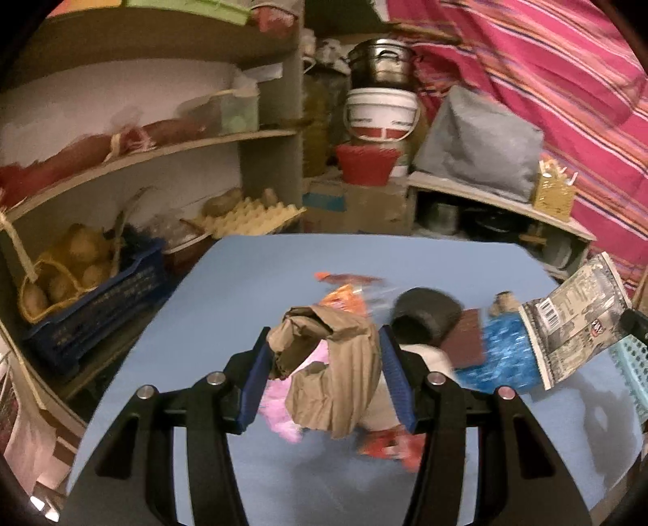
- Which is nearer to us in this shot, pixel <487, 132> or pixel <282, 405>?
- Pixel <282, 405>.
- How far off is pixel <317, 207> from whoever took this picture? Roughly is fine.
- Its depth is about 84cm.
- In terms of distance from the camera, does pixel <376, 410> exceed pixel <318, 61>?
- no
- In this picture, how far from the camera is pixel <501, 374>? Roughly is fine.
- 19cm or so.
